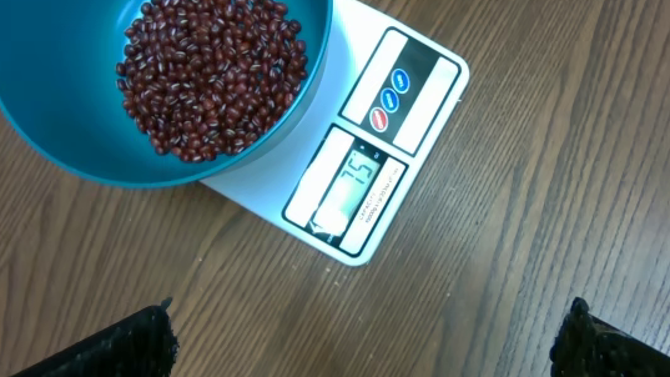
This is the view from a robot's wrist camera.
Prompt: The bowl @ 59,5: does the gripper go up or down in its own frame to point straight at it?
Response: For pointing at the bowl @ 59,5, the required vertical shift in the gripper's own frame is up.

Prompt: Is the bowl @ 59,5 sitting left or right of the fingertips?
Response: Left, judging by the image.

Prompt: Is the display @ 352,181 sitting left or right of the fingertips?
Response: Left, judging by the image.

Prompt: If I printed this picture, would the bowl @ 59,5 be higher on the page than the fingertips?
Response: Yep.

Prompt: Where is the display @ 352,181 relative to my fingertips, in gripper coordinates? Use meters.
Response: Shift 0.012 meters to the left, 0.037 meters down and 0.160 meters forward.

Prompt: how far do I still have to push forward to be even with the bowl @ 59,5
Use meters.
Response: Close to 0.167 meters.

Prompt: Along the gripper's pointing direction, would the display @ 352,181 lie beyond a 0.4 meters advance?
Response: nope

